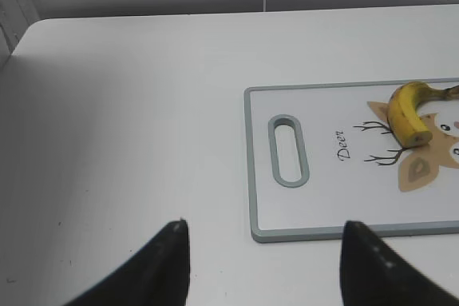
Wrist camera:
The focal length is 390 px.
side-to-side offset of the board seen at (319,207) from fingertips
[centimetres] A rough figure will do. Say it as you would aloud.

Right six centimetres

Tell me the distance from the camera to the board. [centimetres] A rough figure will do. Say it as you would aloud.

Forty centimetres

